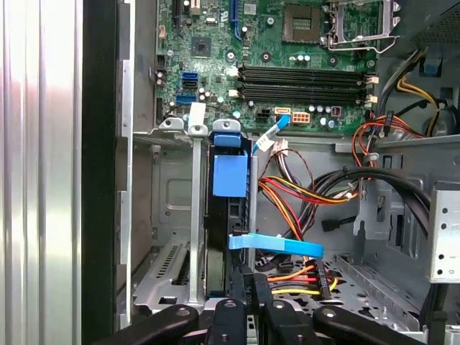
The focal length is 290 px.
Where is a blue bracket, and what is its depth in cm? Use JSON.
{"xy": [278, 244], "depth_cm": 17.3}
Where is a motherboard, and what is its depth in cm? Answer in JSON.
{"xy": [254, 59], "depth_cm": 31.4}
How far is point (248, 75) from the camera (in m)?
0.31
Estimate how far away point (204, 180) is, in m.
0.18
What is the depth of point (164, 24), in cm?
30.7
